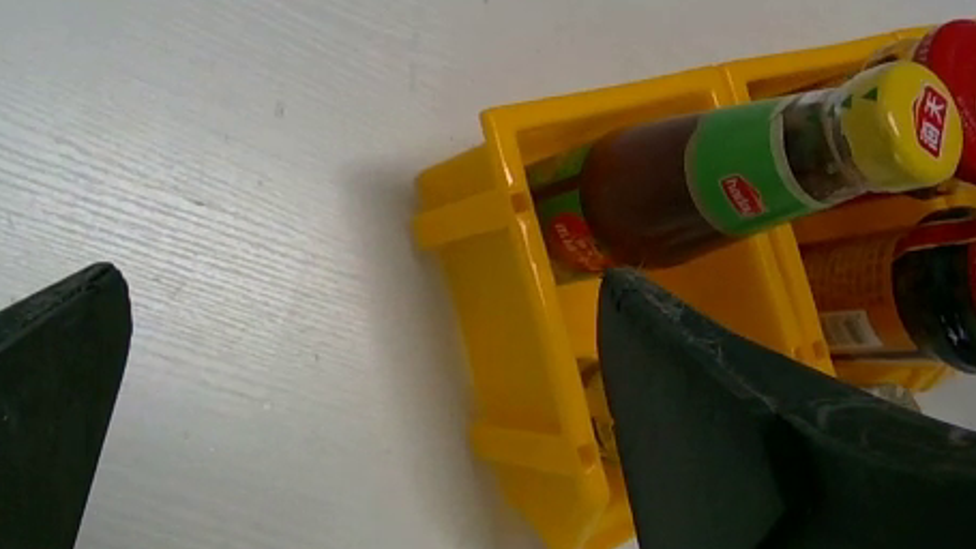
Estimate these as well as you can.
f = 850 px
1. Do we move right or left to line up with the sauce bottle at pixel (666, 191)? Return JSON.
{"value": "right"}
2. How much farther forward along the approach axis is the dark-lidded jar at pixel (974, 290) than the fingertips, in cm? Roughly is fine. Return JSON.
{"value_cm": 8}
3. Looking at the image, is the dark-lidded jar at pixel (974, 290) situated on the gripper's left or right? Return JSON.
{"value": "right"}
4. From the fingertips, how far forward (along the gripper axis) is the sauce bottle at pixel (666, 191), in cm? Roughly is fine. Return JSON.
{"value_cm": 9}
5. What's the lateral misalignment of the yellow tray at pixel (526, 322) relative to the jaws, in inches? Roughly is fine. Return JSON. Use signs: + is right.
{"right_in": 2}
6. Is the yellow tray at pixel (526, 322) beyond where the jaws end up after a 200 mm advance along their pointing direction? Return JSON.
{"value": false}
